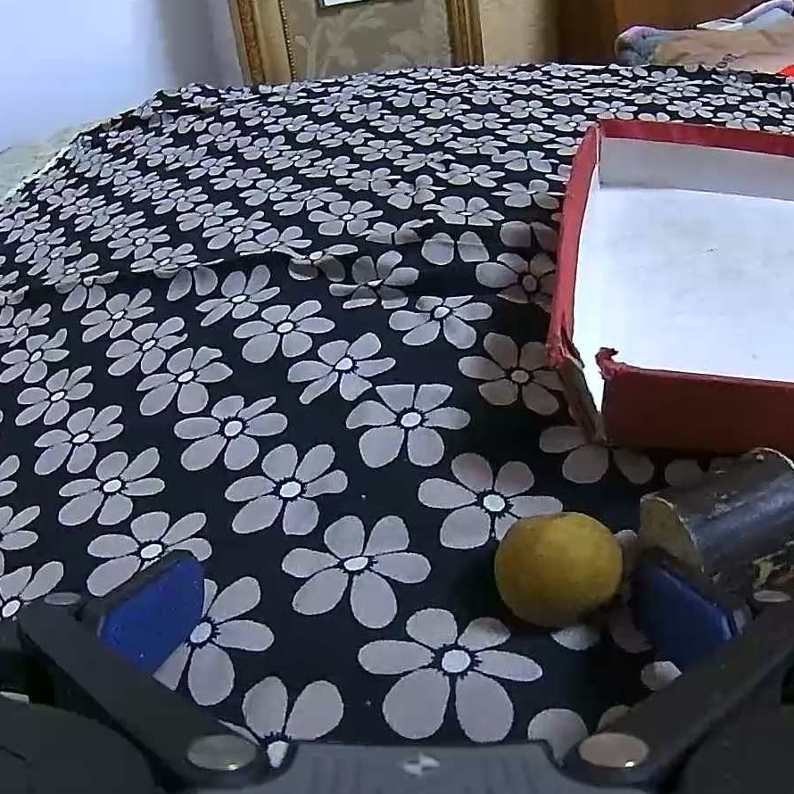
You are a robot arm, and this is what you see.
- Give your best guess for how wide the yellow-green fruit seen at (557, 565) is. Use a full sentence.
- The span of the yellow-green fruit seen at (557, 565) from edge to edge is 2.8 cm.
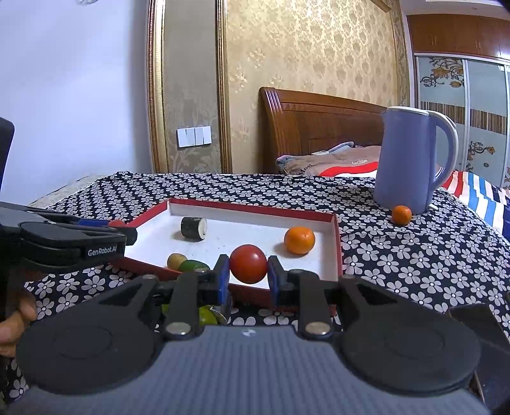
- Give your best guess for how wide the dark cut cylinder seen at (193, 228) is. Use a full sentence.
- The span of the dark cut cylinder seen at (193, 228) from edge to edge is 4.2 cm.
